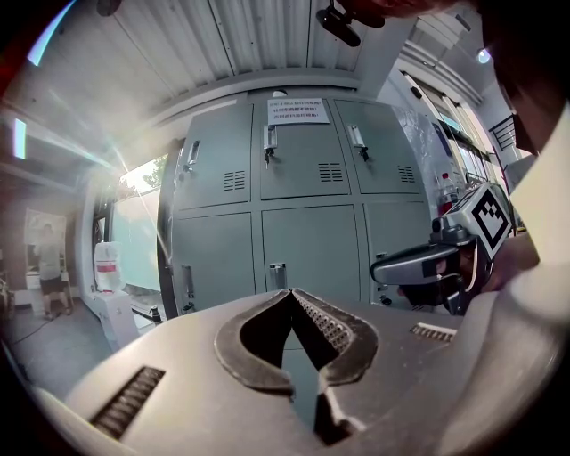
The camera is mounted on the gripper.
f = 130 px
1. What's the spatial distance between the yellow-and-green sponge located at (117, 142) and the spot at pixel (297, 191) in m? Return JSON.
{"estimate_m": null}
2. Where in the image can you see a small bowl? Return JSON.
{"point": null}
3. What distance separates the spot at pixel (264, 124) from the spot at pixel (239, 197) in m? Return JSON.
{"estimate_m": 0.282}
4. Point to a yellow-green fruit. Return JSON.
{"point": null}
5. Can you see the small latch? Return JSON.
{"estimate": true}
